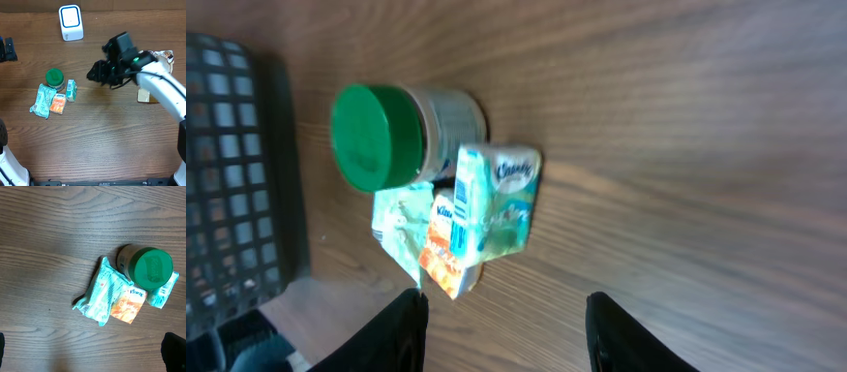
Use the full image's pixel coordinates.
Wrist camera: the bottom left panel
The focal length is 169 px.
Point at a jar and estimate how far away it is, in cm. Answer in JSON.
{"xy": [151, 266], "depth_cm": 25.7}
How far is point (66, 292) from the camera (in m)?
0.341
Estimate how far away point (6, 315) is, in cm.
34.0
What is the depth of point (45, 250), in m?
0.311
